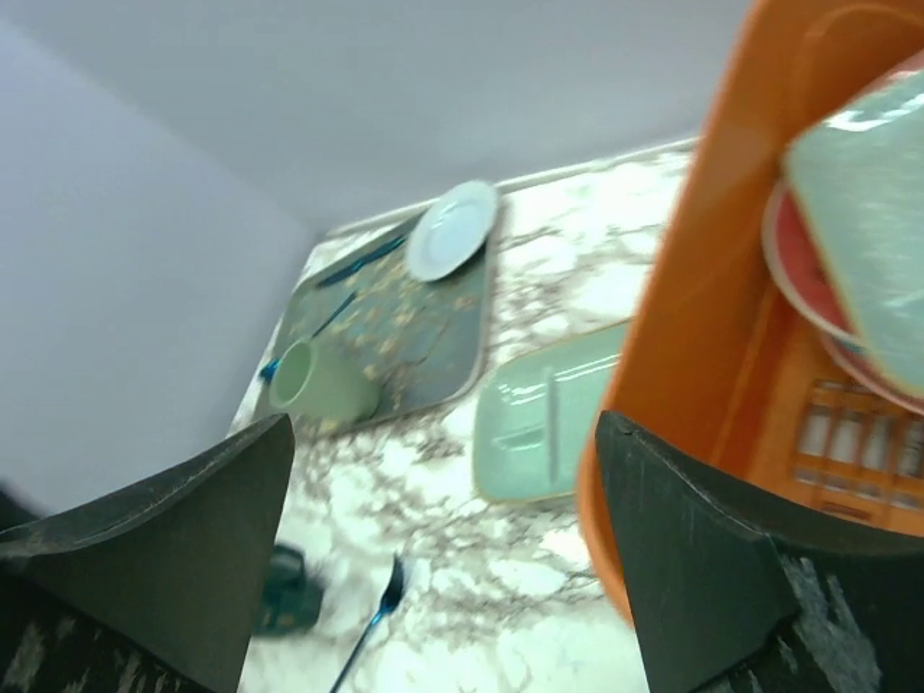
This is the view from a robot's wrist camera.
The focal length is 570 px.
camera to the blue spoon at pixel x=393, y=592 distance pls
approx. 20.5 inches
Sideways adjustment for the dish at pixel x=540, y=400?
2.9 inches right
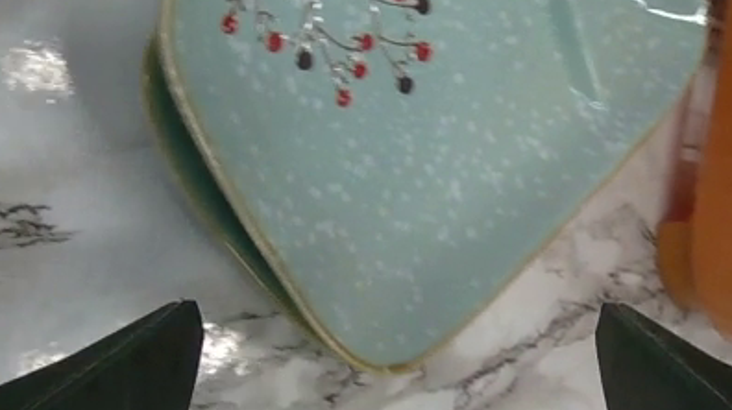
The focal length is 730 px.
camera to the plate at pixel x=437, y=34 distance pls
approx. 8.9 inches
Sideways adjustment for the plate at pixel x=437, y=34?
0.4 inches right
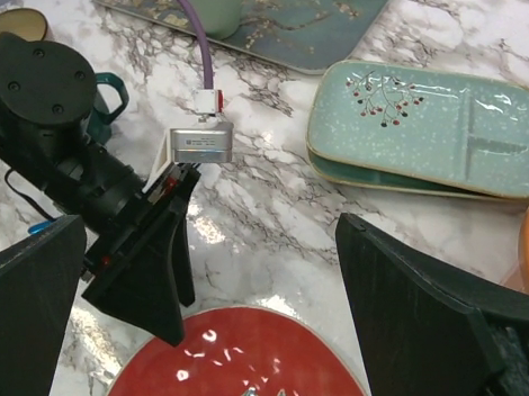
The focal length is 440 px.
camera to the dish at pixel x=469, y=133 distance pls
approx. 16.6 inches
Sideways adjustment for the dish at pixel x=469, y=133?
9.5 inches right
